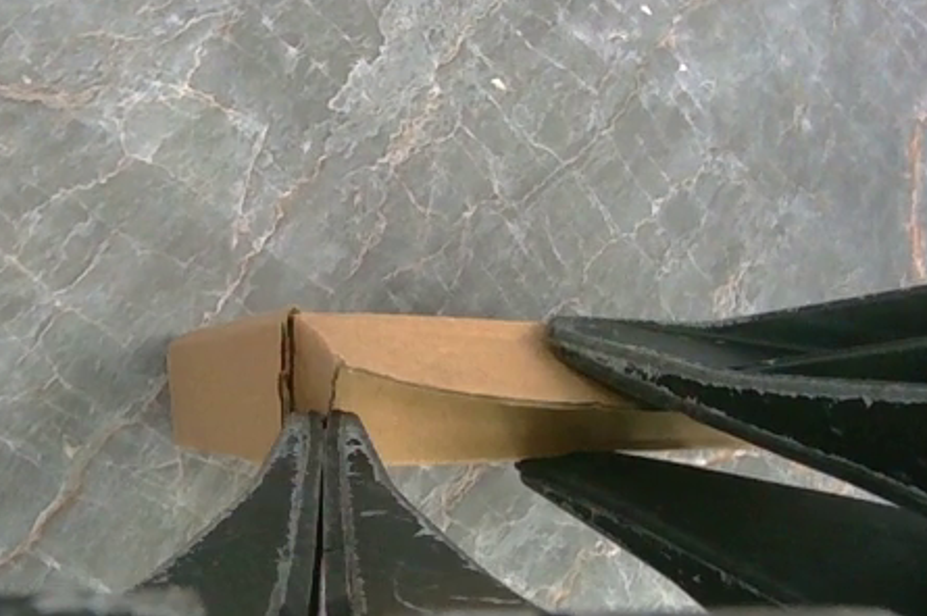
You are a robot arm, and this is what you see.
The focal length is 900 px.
1. Which way to the small brown cardboard box at (x=459, y=388) from the tool tip, left or right? Tell me briefly.
Looks like right.
2. Forward gap along the gripper's axis between gripper tips and the small brown cardboard box at (x=459, y=388), in cm? Tell me briefly.
0.6 centimetres in the pointing direction.
